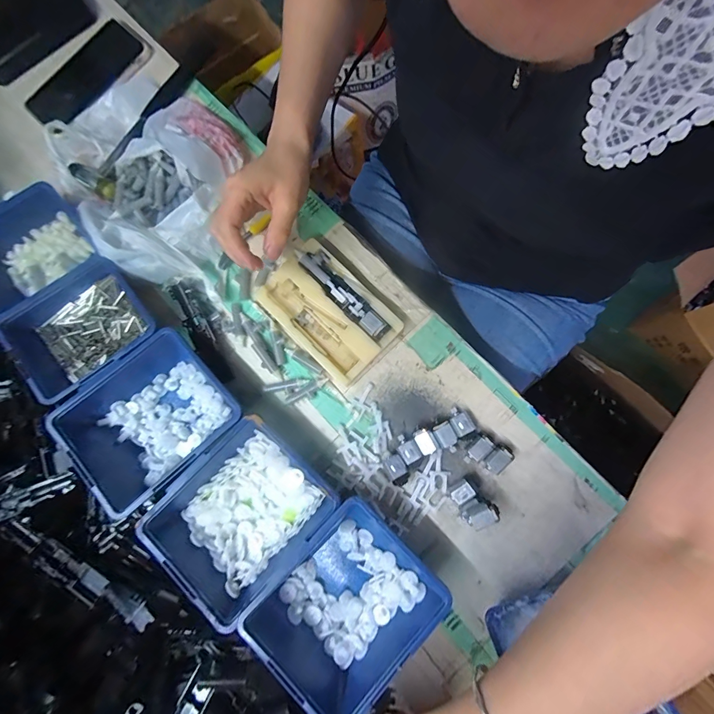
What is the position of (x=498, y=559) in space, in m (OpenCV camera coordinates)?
(0.137, 0.195, 0.332)

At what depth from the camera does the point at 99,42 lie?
1.454 feet

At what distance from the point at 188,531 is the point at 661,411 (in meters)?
0.70

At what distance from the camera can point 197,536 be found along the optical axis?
12.69 inches

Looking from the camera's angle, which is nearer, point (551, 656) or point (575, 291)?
point (551, 656)

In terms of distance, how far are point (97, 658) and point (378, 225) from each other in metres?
0.53

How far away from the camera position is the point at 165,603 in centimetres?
33.4

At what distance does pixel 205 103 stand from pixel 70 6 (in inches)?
9.88

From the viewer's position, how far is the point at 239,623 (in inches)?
10.83

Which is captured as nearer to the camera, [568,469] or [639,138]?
[639,138]

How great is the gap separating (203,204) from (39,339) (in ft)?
0.74

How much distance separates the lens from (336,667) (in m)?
0.31

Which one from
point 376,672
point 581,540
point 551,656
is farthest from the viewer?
point 581,540

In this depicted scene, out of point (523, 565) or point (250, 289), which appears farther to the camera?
point (250, 289)

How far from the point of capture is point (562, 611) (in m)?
0.22

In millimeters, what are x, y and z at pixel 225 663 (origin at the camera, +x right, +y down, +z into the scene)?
(-117, 272, 304)

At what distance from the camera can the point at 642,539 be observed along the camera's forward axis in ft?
0.68

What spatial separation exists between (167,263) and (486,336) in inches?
14.27

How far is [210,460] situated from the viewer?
31.5 cm

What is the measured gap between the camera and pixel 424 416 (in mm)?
355

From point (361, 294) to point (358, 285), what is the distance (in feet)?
0.04

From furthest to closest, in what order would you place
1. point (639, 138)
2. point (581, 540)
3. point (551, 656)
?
point (581, 540) > point (551, 656) > point (639, 138)

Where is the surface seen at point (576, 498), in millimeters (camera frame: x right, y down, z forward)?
(212, 137, 332)
